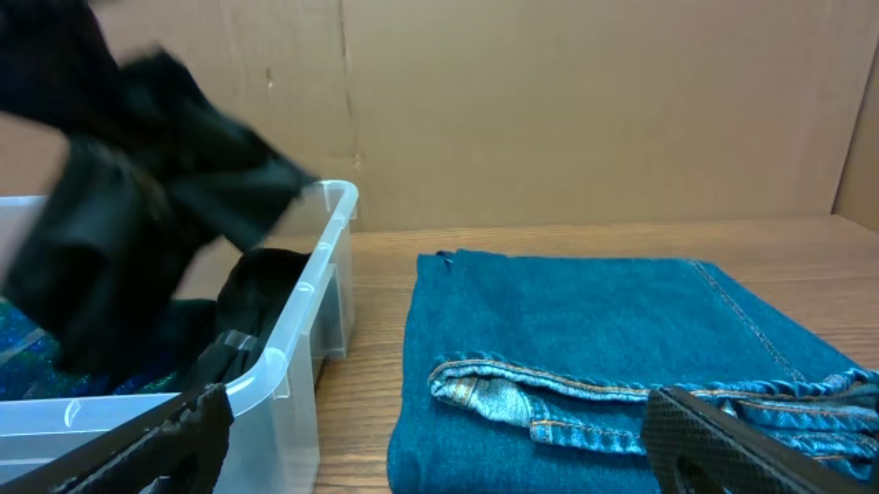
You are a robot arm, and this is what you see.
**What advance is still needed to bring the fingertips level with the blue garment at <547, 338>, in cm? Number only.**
20.1

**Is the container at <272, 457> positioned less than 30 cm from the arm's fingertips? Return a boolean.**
true

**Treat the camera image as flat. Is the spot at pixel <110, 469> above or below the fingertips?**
below

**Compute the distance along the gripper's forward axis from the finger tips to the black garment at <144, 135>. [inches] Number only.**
7.8

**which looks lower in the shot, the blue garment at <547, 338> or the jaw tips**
the jaw tips

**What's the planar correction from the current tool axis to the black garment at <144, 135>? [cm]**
left by 17.8, up by 2.1

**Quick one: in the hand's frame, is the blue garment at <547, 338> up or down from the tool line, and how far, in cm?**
down by 12.9

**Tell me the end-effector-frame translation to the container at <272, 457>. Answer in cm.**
left by 7.9, down by 11.0, forward by 7.9

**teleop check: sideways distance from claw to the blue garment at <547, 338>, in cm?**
right by 8.2

